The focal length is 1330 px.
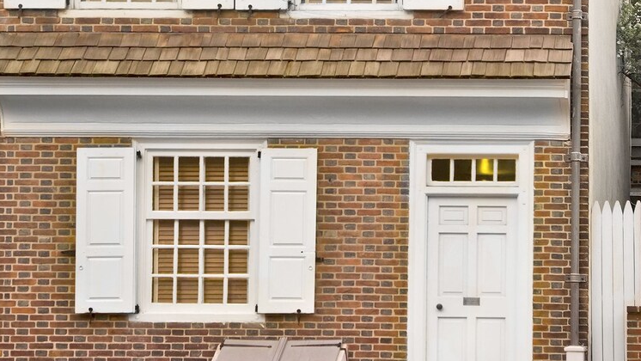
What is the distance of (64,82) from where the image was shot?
12568 mm

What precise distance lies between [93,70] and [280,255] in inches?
98.1

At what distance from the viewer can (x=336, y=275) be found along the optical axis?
42.0 feet

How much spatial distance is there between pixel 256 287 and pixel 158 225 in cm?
114

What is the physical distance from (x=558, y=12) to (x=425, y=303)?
307cm

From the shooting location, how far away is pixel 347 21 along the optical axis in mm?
12935

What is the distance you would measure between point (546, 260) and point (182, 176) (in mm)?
3582

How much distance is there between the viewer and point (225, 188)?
12.9 m

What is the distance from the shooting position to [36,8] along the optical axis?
12.9 m

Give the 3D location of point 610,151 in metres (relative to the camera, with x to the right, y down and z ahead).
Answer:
(3.50, -0.35, 16.21)

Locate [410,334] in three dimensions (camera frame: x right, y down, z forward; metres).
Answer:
(0.86, 1.47, 12.78)

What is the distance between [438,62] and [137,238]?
334cm

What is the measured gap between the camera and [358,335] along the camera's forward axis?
12786 millimetres

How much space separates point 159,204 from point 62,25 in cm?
199

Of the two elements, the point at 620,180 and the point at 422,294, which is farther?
the point at 620,180

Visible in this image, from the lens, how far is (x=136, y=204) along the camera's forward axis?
12825 millimetres

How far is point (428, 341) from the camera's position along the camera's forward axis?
1286 centimetres

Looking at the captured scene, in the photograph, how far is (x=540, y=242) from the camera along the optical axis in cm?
1276

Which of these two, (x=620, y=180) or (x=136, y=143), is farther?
(x=620, y=180)

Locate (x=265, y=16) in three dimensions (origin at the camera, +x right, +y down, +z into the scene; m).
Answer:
(-0.53, -1.59, 12.95)
